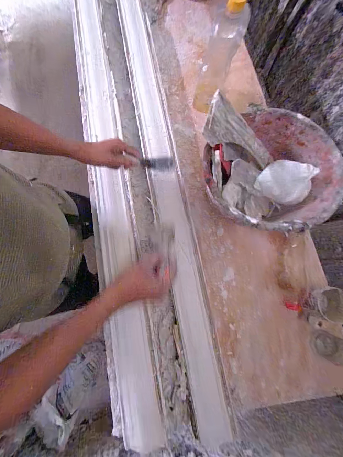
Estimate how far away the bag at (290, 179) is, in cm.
51.3
